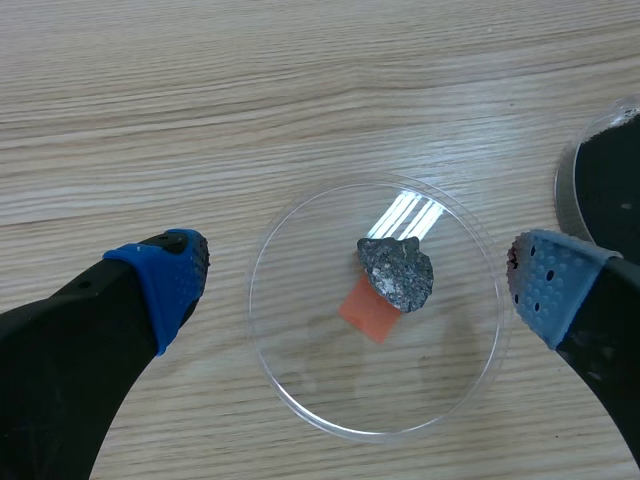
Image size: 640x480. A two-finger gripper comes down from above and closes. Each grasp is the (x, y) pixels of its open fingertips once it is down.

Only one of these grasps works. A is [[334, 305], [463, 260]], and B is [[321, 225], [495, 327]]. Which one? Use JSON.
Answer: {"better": "A", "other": "slips"}

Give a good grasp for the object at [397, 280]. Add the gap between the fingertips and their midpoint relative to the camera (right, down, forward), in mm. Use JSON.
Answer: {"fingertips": [[384, 220], [403, 332]], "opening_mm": 42, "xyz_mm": [26, 10, 145]}

